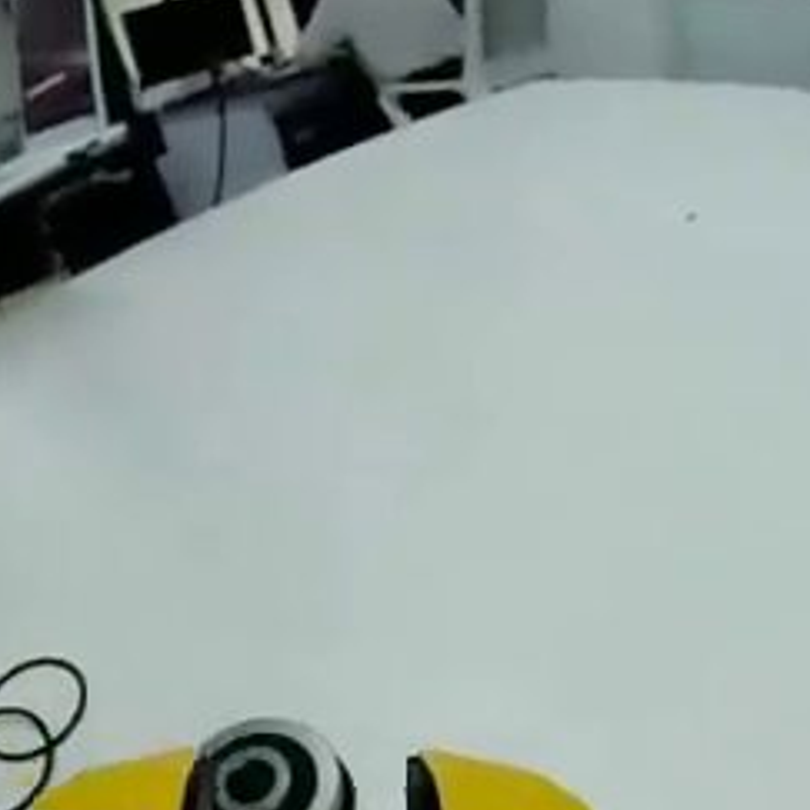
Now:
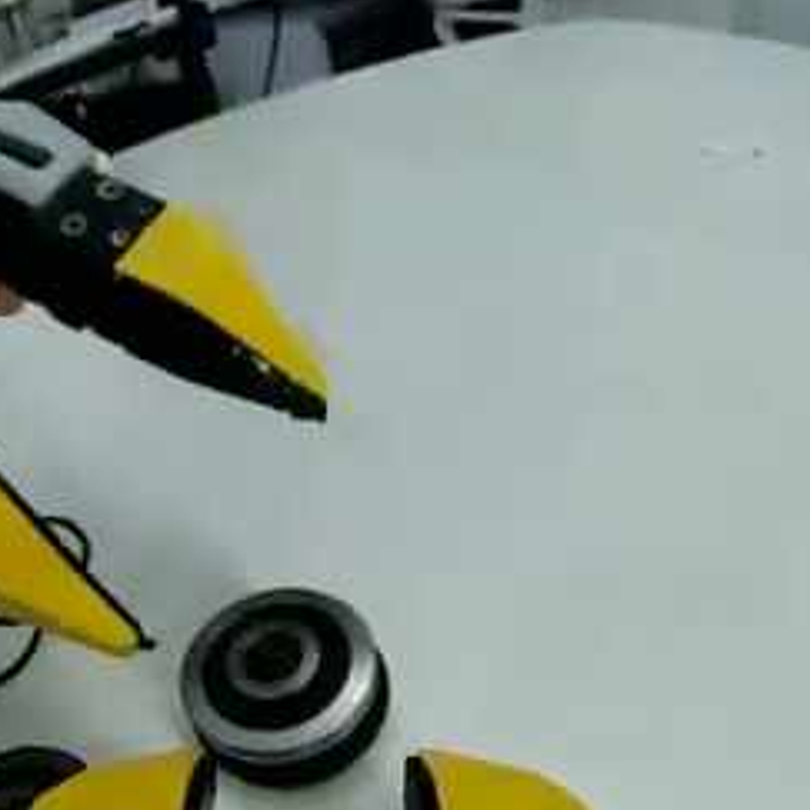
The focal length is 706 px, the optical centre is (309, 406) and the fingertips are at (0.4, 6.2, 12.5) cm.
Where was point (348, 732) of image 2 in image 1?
out of view
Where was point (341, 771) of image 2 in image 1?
out of view
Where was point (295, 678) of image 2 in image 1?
[270, 798]
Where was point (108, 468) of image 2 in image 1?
[98, 599]
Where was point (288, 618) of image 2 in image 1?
[263, 745]
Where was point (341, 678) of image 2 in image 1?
[310, 795]
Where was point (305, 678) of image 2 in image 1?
[278, 798]
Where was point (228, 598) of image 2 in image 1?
[214, 725]
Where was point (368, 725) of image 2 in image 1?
out of view
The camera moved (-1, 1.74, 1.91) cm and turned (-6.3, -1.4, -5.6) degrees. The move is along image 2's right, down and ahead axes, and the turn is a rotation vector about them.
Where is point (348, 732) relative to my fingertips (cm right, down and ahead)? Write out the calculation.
Match in image 1: out of view, so can't triangulate
Depth ≈ 12.8 cm
Right of the camera ≈ 0.8 cm
Down from the camera ≈ 6.4 cm
Offset = (right, down, depth) − fingertips = (0.8, 6.4, 12.8) − (0.4, 6.2, 12.5) = (0.4, 0.2, 0.3) cm
Would closing now pinch that exact spot? yes
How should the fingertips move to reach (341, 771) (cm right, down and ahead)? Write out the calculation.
Match in image 1: out of view, so can't triangulate
Depth ≈ 13.4 cm
Right of the camera ≈ 0.7 cm
Down from the camera ≈ 7.6 cm
Offset = (right, down, depth) − fingertips = (0.7, 7.6, 13.4) − (0.4, 6.2, 12.5) = (0.3, 1.4, 0.9) cm
Would closing now pinch that exact spot? maybe
